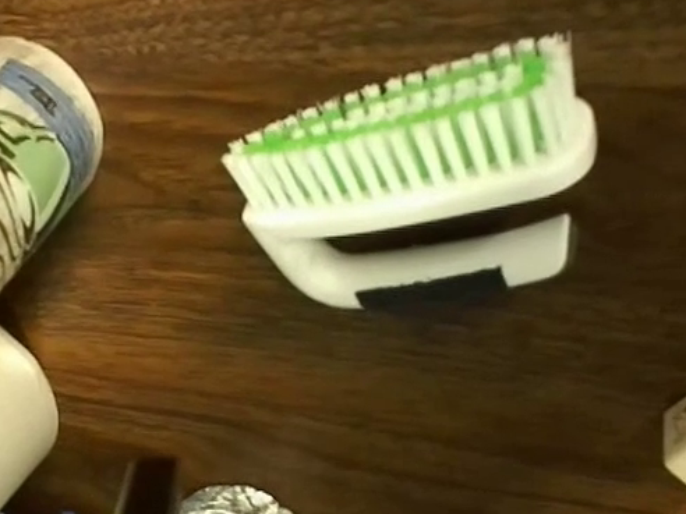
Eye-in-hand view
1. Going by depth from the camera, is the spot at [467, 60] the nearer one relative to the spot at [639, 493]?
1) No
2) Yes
2
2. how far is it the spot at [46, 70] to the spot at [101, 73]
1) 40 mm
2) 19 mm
2
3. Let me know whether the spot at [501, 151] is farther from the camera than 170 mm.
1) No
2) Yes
2
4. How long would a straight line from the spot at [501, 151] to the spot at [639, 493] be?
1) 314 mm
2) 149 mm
2
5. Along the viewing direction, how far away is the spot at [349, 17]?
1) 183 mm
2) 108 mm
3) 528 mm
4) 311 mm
4
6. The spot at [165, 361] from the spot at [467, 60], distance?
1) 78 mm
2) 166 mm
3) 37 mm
2
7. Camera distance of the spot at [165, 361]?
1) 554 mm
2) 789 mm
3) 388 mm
3
